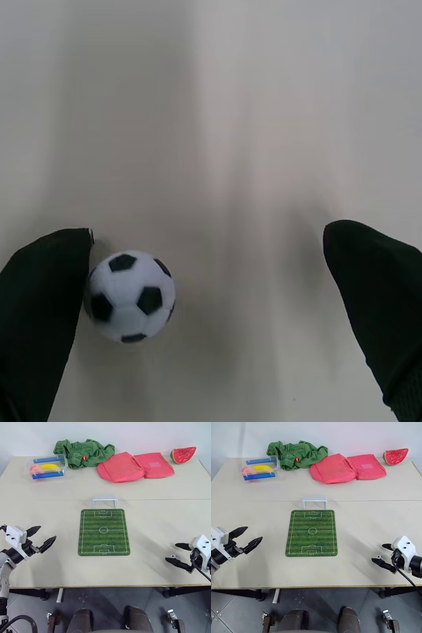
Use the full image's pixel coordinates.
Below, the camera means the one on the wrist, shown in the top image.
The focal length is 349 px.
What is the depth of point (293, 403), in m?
0.10
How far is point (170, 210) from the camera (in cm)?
11.2
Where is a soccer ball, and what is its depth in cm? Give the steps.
Pixel: (131, 296)
Opposite edges: (118, 341), (141, 251)
Apparent size = sqrt((141 - 118)^2 + (341 - 251)^2) = 93 px
True size ≈ 2.3 cm
Distance = focal length * true size / apparent size = 349 * 2.3 / 93 = 8.6 cm
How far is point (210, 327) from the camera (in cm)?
10.3
